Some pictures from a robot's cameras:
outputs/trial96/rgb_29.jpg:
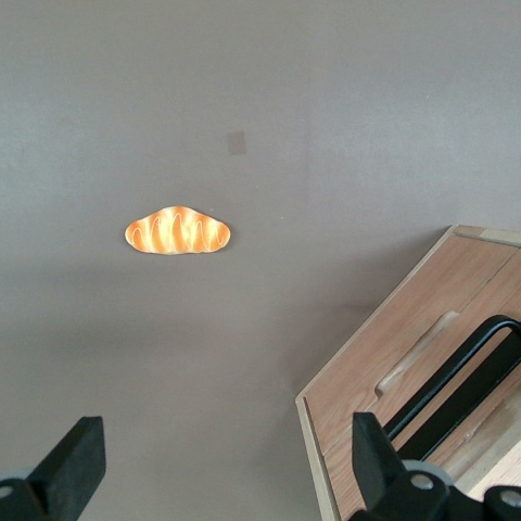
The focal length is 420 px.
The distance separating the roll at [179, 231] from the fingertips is 42.5 centimetres.
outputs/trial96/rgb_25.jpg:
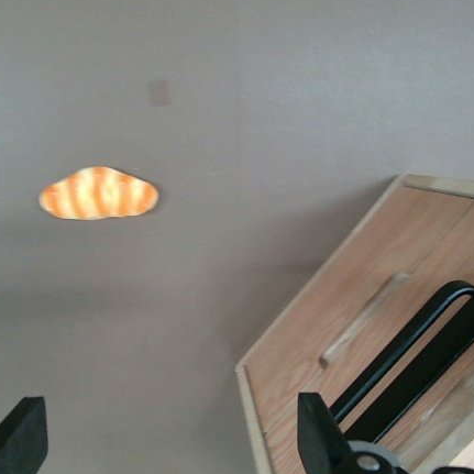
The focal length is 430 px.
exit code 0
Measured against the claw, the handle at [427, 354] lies right.
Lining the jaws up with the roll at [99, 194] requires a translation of 11.1 centimetres to the left and 5.3 centimetres up.
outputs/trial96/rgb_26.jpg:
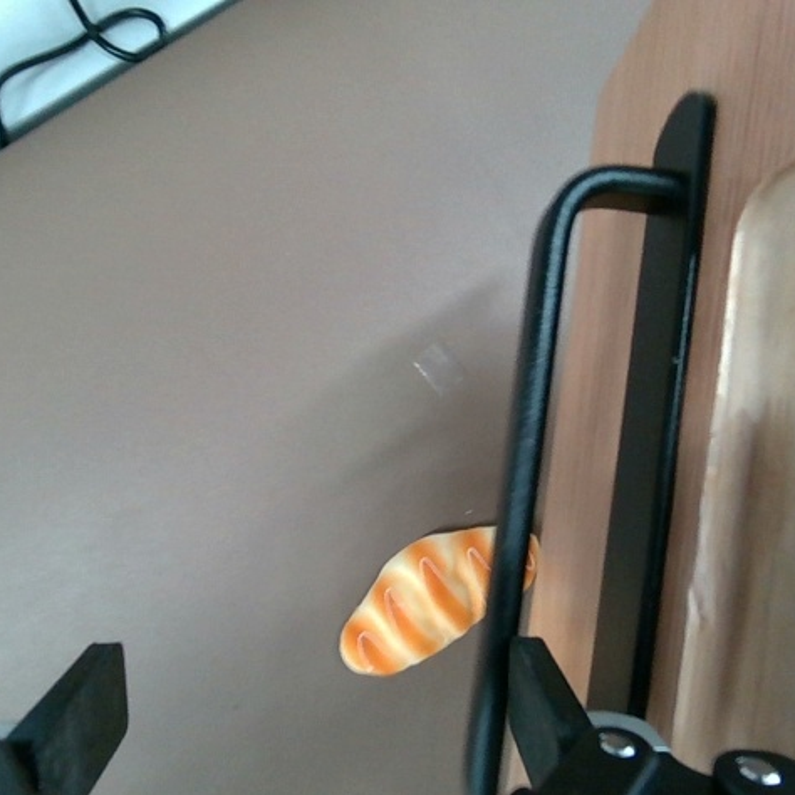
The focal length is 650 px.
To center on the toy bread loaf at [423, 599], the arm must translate right.
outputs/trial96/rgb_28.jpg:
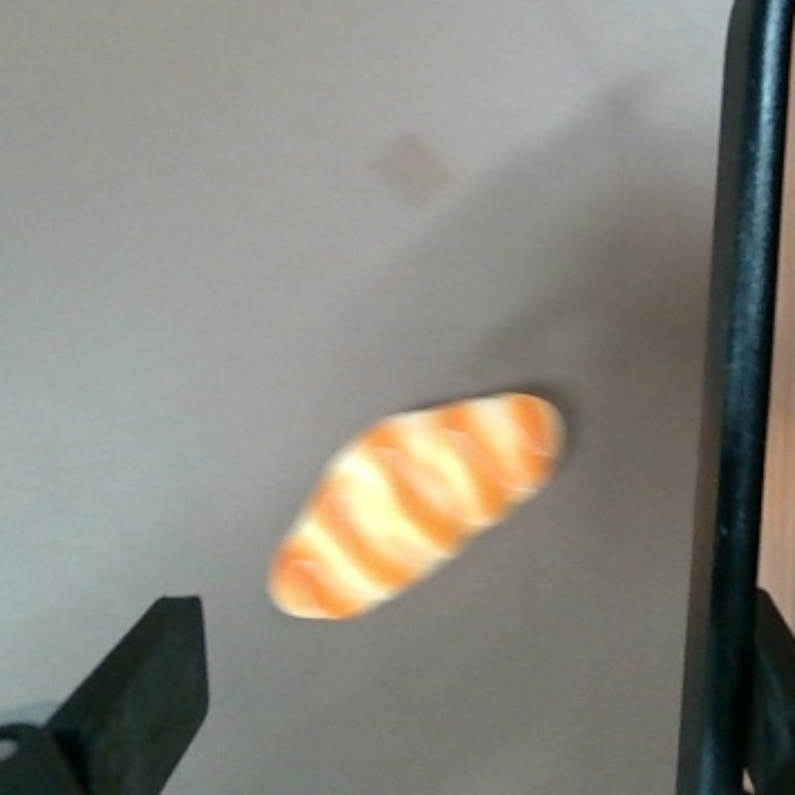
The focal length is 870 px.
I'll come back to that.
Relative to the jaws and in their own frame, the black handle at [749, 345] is 4.5 centimetres to the right, 4.9 centimetres up and 3.0 centimetres back.
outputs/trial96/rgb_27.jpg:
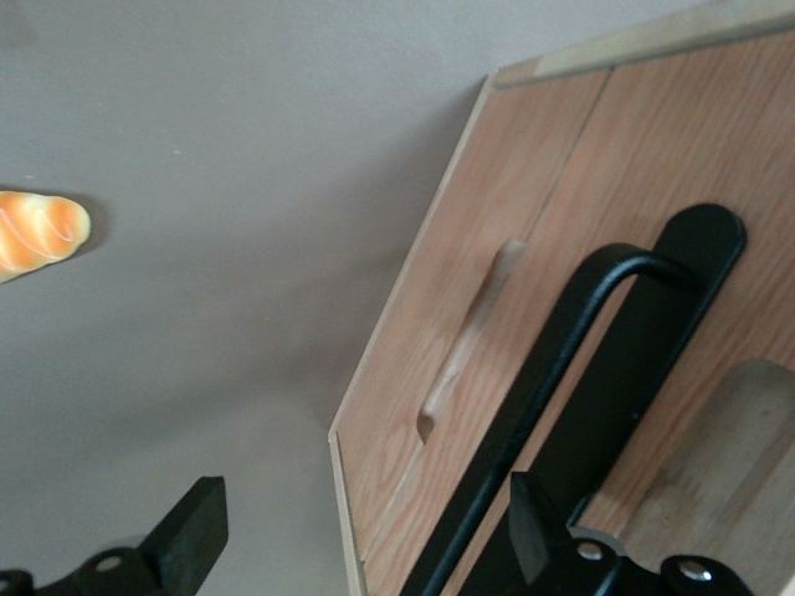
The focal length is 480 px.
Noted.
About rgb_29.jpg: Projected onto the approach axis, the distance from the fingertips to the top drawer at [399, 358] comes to 28.7 centimetres.
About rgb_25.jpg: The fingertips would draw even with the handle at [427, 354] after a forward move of 14.9 centimetres.
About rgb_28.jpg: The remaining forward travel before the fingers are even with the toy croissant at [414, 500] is 20.5 centimetres.
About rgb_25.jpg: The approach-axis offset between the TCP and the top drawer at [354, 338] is 23.4 centimetres.
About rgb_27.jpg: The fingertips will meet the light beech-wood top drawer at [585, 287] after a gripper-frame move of 5.7 centimetres to the right, 6.3 centimetres up and 3.7 centimetres back.
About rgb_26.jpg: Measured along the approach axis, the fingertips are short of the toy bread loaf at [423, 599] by 22.9 centimetres.
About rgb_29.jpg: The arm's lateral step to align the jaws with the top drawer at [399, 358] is 17.1 centimetres to the right.
